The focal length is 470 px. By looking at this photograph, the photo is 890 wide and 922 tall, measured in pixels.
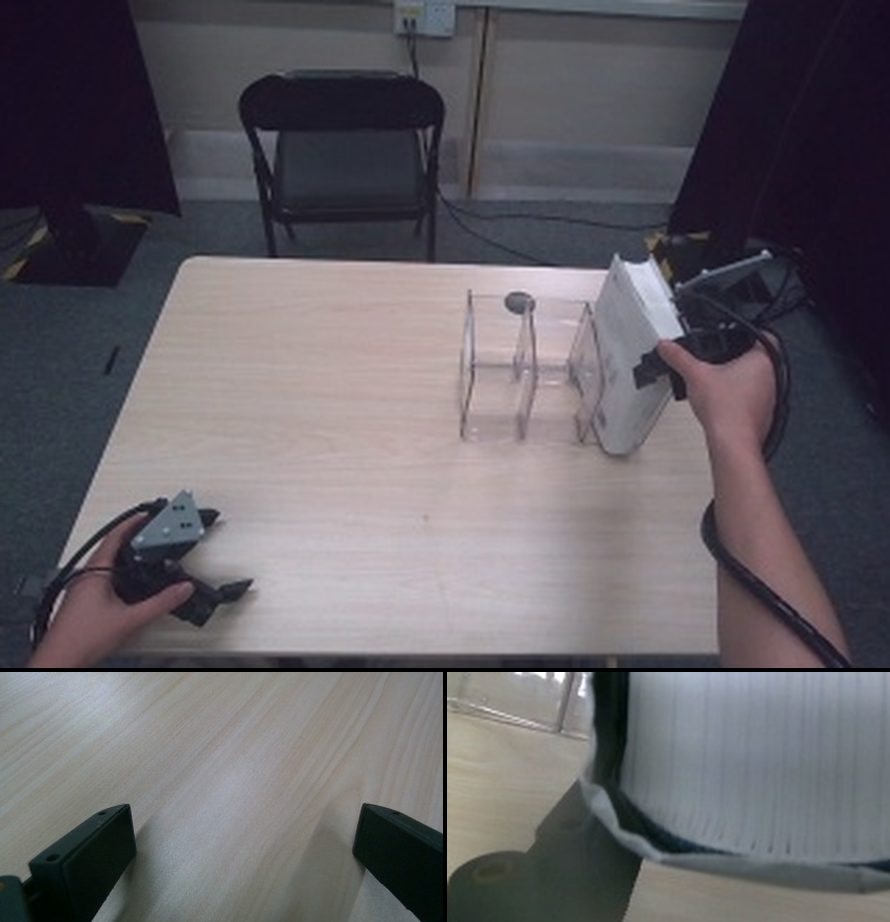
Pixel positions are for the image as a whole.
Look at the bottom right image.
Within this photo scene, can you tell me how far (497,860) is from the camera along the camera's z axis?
0.240ft

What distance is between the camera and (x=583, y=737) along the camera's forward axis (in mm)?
283

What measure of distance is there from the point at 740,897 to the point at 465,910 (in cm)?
21.0

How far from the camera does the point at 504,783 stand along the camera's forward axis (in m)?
0.296

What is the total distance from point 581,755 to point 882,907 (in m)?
0.189

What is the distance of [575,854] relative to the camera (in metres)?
0.075

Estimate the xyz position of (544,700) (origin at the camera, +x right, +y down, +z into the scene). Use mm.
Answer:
(-73, -58, 288)

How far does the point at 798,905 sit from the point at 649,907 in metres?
0.083

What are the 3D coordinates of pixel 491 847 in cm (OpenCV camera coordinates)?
(-10.3, 2.9, 29.9)

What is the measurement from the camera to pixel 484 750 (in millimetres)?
299

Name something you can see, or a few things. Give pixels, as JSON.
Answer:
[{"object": "book", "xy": [785, 686]}]

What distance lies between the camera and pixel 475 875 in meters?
0.071

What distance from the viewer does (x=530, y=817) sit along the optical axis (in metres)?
0.292

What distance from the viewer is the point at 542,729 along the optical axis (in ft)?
0.948
